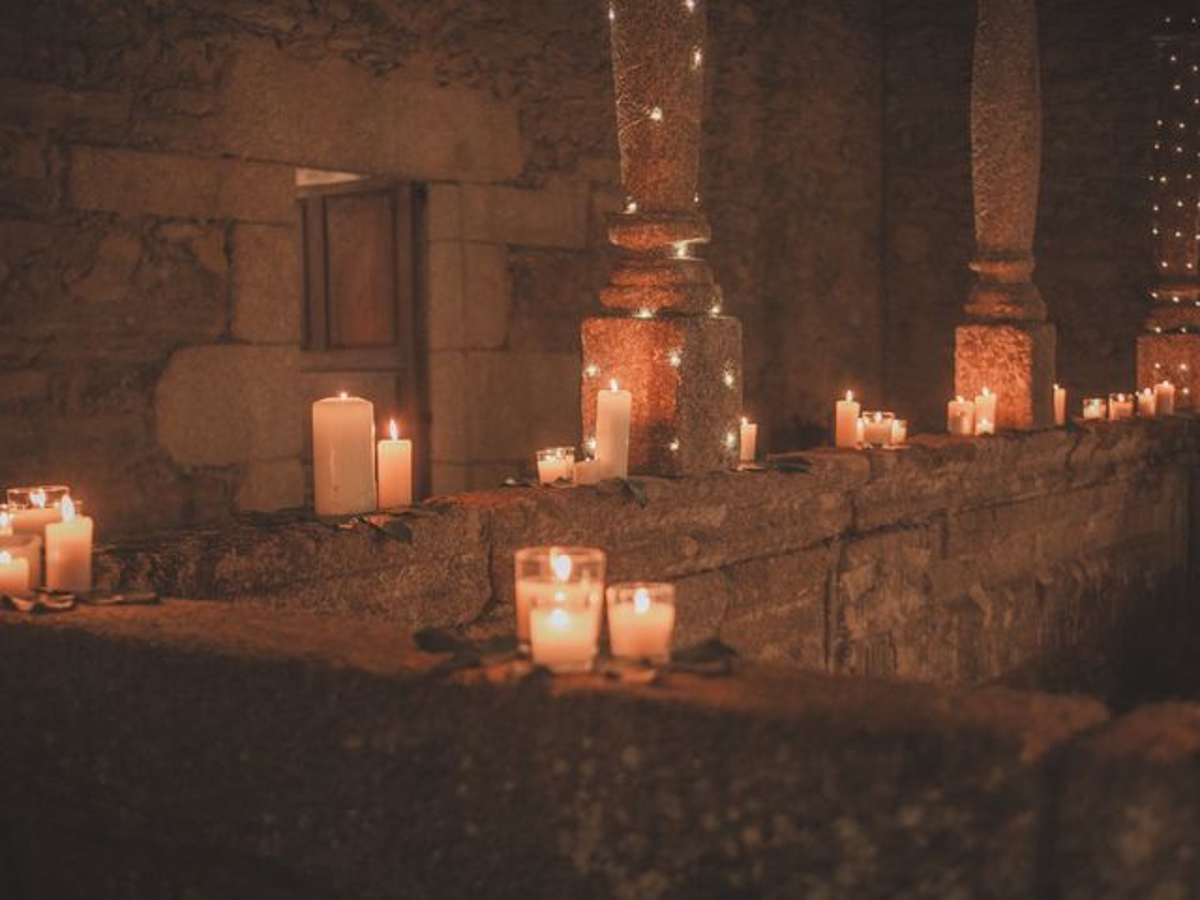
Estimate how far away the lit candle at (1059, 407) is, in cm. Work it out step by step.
Edges: (1059, 384), (1059, 426)
Physical size ≈ 18.9 cm
Size in the image = 426 - 384 = 42 px
Focal length ≈ 1390 px
Depth = focal length · physical size / size in the image = 1390 · 18.9 / 42 = 625.5 cm
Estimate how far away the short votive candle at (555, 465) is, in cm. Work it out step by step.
Edges: (536, 465), (574, 465)
Physical size ≈ 10.3 cm
Size in the image = 574 - 536 = 38 px
Depth = focal length · physical size / size in the image = 1390 · 10.3 / 38 = 376.8 cm
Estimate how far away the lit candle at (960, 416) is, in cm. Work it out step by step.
Edges: (960, 396), (960, 435)
Physical size ≈ 15.0 cm
Size in the image = 435 - 396 = 39 px
Depth = focal length · physical size / size in the image = 1390 · 15.0 / 39 = 534.6 cm
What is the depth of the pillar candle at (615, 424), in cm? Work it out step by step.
Edges: (614, 380), (610, 478)
Physical size ≈ 26.7 cm
Size in the image = √((614 - 610)² + (478 - 380)²) = 98 px
Depth = focal length · physical size / size in the image = 1390 · 26.7 / 98 = 378.7 cm
